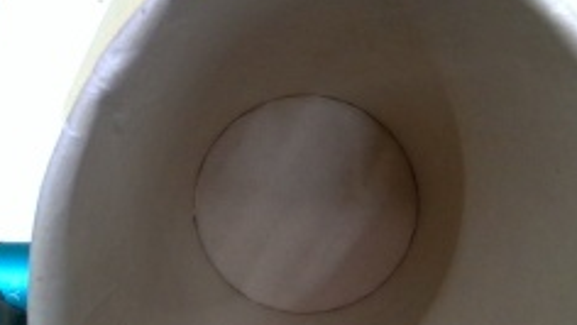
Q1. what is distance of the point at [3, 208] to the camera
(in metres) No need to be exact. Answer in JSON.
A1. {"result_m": 0.40}

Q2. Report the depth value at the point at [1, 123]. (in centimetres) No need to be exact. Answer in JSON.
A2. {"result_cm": 41}

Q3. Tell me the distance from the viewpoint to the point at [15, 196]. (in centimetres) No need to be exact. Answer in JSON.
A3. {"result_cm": 40}

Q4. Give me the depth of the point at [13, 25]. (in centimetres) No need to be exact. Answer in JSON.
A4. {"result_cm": 42}

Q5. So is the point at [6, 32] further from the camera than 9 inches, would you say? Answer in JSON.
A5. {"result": true}

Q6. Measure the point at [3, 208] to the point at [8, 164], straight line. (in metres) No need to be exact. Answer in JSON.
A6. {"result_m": 0.03}

